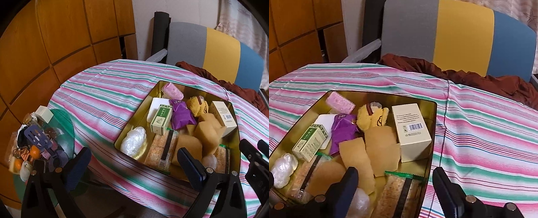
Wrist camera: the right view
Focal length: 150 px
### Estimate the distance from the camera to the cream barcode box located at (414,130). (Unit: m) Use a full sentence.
By my estimate, the cream barcode box located at (414,130) is 0.237 metres from the camera.

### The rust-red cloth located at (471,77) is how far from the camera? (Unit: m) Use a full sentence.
The rust-red cloth located at (471,77) lies at roughly 0.483 metres from the camera.

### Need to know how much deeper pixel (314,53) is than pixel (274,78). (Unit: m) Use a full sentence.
The camera's distance to pixel (314,53) is greater than its distance to pixel (274,78) by 0.318 metres.

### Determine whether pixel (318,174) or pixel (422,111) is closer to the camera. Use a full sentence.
Between pixel (318,174) and pixel (422,111), the one that comes first in depth is pixel (318,174).

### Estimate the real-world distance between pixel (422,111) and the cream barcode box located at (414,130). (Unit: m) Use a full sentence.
The 3D distance between pixel (422,111) and the cream barcode box located at (414,130) comes to 0.093 metres.

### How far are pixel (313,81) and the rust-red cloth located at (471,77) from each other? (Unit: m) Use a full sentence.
The straight-line distance between pixel (313,81) and the rust-red cloth located at (471,77) is 0.598 metres.

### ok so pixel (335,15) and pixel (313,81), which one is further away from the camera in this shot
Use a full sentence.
As for pixel (335,15) and pixel (313,81), the farther away is pixel (335,15).

